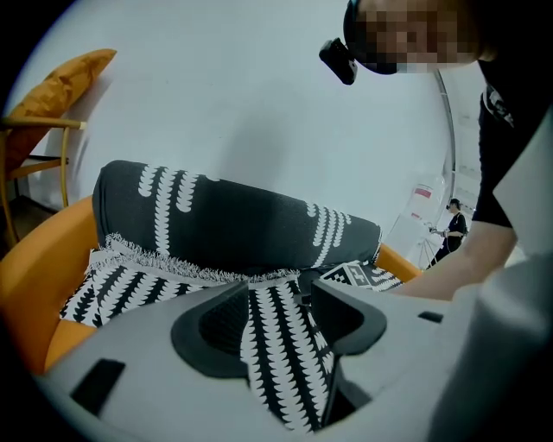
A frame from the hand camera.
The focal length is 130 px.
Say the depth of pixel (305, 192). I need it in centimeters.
It's 52.9 centimeters away.
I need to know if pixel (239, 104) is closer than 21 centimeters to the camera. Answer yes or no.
no
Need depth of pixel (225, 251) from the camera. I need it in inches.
Somewhere near 16.5 inches.
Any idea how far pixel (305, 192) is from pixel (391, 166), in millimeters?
The distance is about 675 millimeters.
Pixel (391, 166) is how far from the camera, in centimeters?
Somewhere near 64.9 centimeters.
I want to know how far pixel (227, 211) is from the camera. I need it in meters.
About 0.398 meters from the camera.
